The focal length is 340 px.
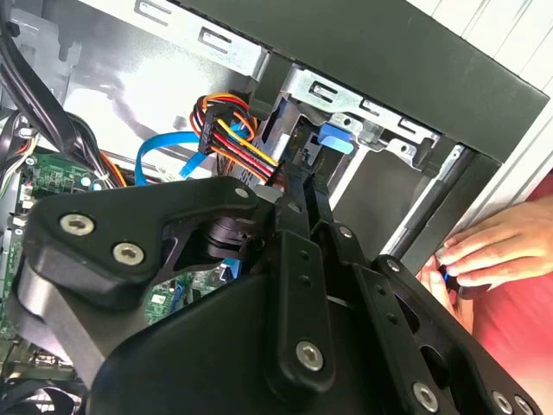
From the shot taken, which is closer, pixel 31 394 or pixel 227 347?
pixel 227 347

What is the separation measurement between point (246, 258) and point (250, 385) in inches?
2.36

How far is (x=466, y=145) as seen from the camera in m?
0.16

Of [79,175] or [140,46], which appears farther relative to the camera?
[79,175]

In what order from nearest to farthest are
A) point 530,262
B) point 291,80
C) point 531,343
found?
point 291,80 < point 530,262 < point 531,343

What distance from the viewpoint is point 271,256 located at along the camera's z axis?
0.316ft

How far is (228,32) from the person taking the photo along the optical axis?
0.403ft

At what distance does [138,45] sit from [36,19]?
0.08m

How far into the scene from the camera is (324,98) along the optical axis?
0.466 ft

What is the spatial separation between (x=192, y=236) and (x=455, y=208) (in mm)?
141

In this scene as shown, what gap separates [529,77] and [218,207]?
15.55 inches

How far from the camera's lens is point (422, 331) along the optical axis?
102 millimetres

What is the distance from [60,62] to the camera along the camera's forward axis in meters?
0.21

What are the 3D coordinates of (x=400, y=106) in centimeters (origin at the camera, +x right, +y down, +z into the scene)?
(5.4, -4.2, 14.6)

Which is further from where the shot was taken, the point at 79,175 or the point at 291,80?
the point at 79,175

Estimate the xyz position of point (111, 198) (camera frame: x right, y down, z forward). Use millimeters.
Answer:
(-40, -2, 84)

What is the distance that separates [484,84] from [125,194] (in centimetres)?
15.2

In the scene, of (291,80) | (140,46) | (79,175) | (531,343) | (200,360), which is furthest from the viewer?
(531,343)

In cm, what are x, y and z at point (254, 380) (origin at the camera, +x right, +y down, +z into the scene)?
(-0.4, 3.3, 6.4)

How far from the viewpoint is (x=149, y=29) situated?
0.12m

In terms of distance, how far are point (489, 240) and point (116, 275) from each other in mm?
440

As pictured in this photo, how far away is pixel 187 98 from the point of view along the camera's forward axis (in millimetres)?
294

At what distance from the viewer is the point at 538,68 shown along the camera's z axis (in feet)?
1.13
